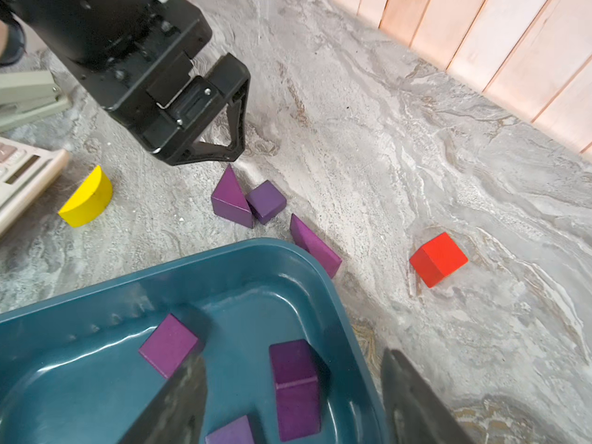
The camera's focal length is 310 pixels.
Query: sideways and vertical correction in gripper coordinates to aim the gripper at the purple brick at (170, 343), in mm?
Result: 89 millimeters to the left and 99 millimeters down
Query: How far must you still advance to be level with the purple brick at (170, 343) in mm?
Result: ~88 millimeters
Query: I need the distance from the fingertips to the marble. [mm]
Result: ~315 millimeters
